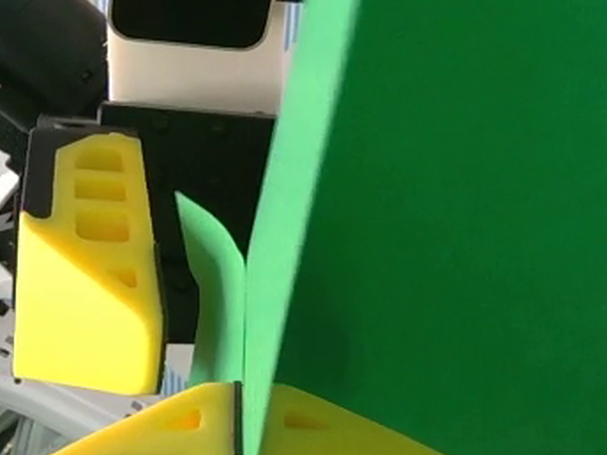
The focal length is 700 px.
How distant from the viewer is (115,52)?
0.18 metres

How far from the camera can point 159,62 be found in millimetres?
180

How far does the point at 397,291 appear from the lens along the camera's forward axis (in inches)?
4.62

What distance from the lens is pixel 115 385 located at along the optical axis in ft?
0.40

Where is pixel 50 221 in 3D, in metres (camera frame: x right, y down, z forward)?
(-0.048, -0.001, 0.128)

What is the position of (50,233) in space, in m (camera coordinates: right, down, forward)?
(-0.047, 0.001, 0.125)

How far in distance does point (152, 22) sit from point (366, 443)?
13.2cm

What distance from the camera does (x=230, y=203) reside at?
7.61 inches

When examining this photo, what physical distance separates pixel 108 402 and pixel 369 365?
1.277 feet

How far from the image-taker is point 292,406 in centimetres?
8.5

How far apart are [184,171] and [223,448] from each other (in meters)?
0.12

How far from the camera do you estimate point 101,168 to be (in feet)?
0.50

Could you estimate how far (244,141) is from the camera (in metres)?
0.19

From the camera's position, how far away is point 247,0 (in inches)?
6.92

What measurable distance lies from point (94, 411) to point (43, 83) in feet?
0.98

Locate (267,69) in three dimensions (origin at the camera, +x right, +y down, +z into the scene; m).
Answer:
(-0.010, -0.043, 0.187)
